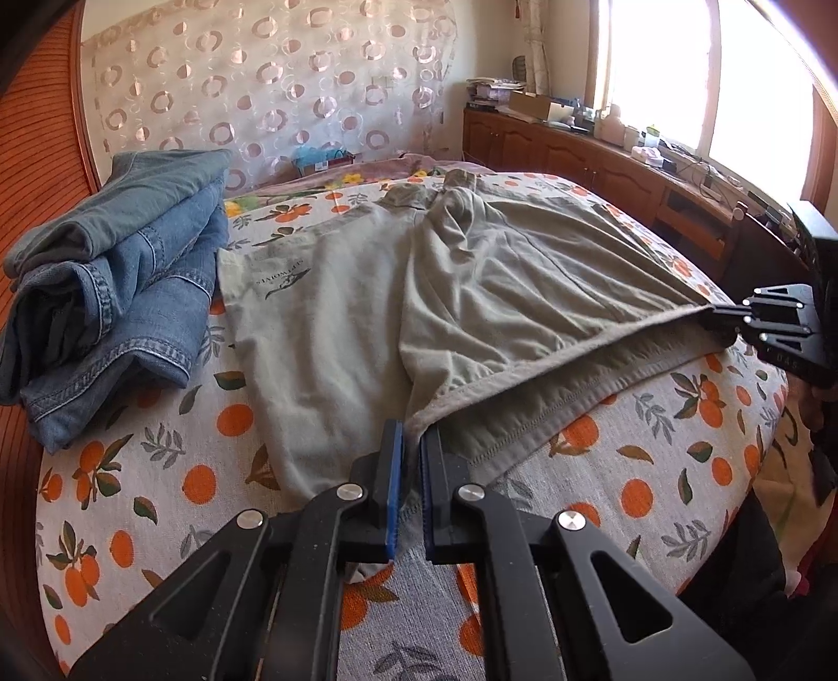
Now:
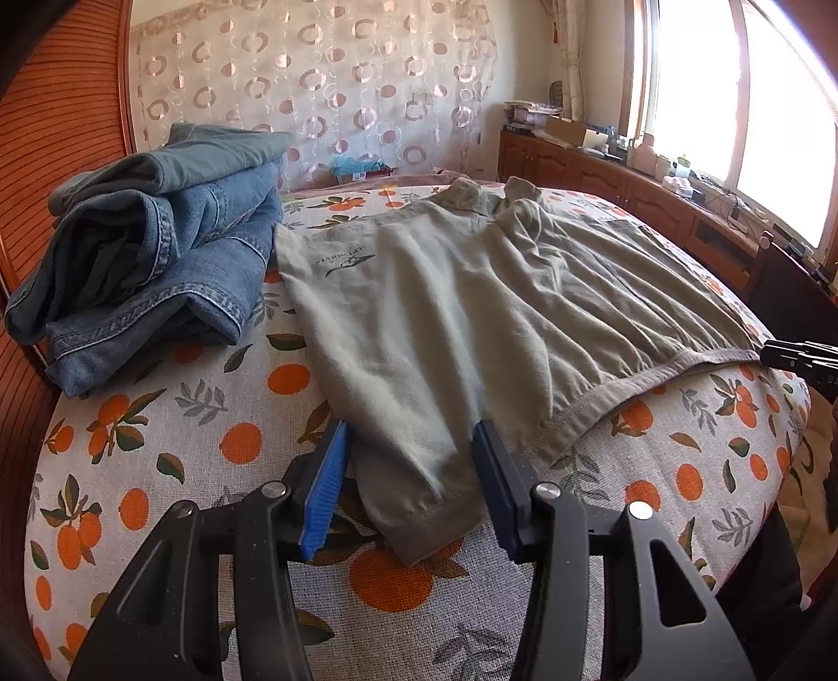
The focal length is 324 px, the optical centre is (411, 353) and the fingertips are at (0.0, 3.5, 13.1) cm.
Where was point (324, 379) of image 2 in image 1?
[261, 421]
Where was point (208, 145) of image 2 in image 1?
[139, 189]
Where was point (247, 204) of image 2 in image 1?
[186, 236]
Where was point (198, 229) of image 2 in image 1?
[137, 281]
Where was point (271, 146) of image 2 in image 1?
[207, 170]
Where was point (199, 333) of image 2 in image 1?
[154, 379]
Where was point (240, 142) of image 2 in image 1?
[173, 175]
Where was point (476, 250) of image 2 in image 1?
[408, 251]
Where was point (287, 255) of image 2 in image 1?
[229, 283]
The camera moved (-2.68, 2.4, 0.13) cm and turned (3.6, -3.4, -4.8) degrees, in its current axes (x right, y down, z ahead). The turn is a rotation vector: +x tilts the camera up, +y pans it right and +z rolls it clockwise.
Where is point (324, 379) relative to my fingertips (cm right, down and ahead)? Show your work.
Same point in image 1: (261, 421)
Lens distortion: too large to triangulate
Depth by eye ≈ 14.1 cm
Right of the camera = (x - centre x) × depth / focal length = (324 - 411) × 14.1 / 324 = -3.8 cm
Down from the camera = (y - centre y) × depth / focal length = (379 - 353) × 14.1 / 324 = 1.1 cm
Offset = (right, down, depth) - fingertips = (-3.8, 1.1, 14.1) - (0.0, 3.5, 13.1) = (-3.8, -2.4, 1.0) cm
Between the fingers? no
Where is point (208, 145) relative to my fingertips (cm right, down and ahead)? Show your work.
Same point in image 1: (139, 189)
Lens distortion: large, but it has little effect on this depth
Corrected for the turn = (139, 189) rotated by (-3.6, 3.4, 4.8) degrees = (190, 201)
Disparity in y = 201 - 145 = 56 px
Pixels from centre = 201 - 353 = -152 px
Depth = (focal length × move down - pixels from centre × move ahead) / disparity = (324 × 2.4 - (-152) × 0.13) / 56 = (777.6 - (-19.76)) / 56 = 797.36 / 56 = 14.2 cm
Right of the camera ≈ -12.8 cm
Down from the camera ≈ -13.0 cm
Offset = (right, down, depth) - fingertips = (-12.8, -13.0, 14.2) - (0.0, 3.5, 13.1) = (-12.8, -16.5, 1.1) cm
Between the fingers? no
